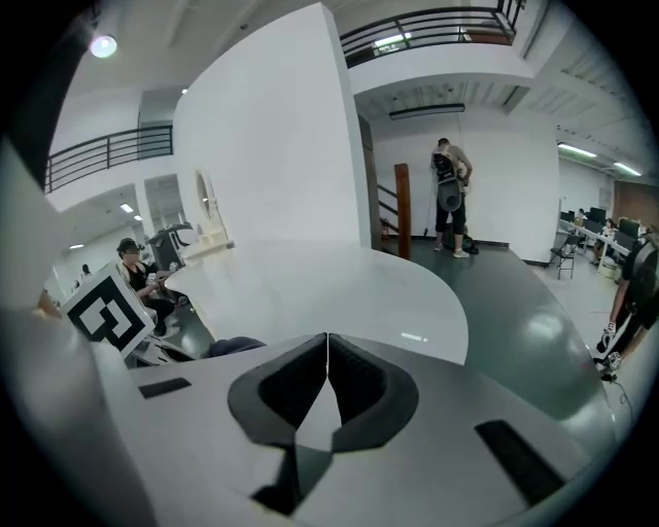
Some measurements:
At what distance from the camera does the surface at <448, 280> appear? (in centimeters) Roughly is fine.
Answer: 150 centimeters.
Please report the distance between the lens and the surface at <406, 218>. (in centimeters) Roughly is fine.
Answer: 173 centimeters.
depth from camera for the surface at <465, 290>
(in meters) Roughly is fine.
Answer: 1.27 meters.
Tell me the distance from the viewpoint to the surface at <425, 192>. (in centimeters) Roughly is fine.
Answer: 245 centimeters.
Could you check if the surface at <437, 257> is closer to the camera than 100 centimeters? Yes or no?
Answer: No.
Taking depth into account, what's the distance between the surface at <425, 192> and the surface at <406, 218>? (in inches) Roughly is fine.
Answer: 53 inches.
